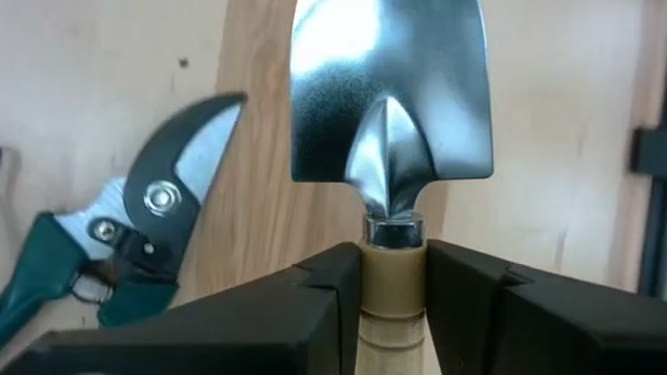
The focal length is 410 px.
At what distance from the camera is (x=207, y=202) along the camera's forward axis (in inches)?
6.27

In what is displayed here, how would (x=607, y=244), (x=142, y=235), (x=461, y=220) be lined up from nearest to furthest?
(x=142, y=235) → (x=461, y=220) → (x=607, y=244)

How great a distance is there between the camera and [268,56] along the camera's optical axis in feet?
0.543

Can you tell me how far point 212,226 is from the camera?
16.1 cm

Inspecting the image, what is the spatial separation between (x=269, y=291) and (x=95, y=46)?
13.3cm

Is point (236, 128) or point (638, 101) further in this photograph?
point (638, 101)

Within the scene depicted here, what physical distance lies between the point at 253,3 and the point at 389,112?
0.096 meters

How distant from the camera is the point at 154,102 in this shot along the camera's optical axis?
0.155 metres

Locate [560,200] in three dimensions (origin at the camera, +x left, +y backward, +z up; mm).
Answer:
(-115, -205, -7)

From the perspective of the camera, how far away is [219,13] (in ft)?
0.526

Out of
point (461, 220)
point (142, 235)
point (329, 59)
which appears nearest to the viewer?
point (329, 59)

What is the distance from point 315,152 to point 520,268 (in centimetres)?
5.4

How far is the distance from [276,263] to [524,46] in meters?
0.155

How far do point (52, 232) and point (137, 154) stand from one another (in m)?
0.037

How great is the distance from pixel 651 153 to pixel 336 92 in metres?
0.207

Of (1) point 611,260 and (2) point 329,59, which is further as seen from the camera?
(1) point 611,260

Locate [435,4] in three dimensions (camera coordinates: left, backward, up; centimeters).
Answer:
(-2.4, -9.6, 4.3)

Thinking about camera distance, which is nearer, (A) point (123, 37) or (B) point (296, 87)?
(B) point (296, 87)

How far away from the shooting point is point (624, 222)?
21.7cm

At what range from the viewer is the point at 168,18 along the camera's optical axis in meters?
0.156

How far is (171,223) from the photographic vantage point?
0.486ft

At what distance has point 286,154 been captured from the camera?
168mm

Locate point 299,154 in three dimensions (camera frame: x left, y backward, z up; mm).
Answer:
(8, -104, 8)
